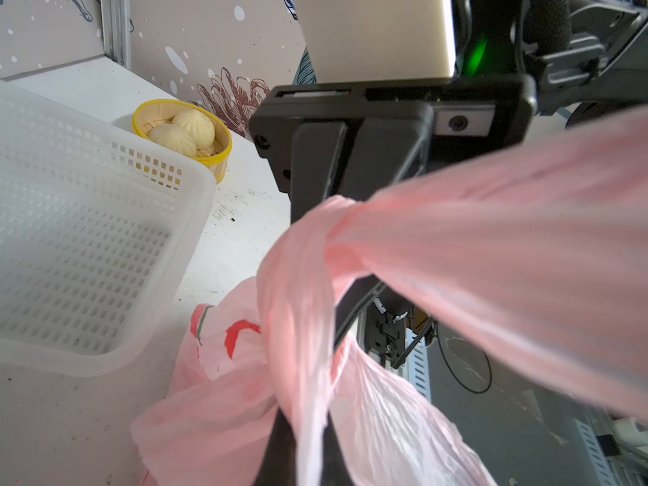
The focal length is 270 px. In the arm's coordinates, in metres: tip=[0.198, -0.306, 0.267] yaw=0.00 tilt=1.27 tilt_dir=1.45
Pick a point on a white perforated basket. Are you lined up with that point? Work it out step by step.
White perforated basket: at (59, 213)
Where the gripper would land, going straight down: (200, 478)
Gap right in the image ≈ -0.241 m
Gap up in the image ≈ 0.241 m
Image right, in the arm's axes = (cos(yaw), sin(yaw)) = (cos(0.00), sin(0.00)) = (1.000, 0.000)
Image up, in the arm's axes = (-sin(yaw), cos(yaw)) = (0.000, 1.000)
Move = gap right × image right + gap up × image up = -0.241 × (1.000, 0.000) + 0.241 × (0.000, 1.000) = (-0.241, 0.241) m
New position = tip + move = (0.198, -0.306) + (-0.241, 0.241) = (-0.043, -0.065) m
Length of the move = √((-0.241)² + 0.241²) = 0.341 m
Lined up (within 0.02 m)? 0.341 ≥ 0.02, so no
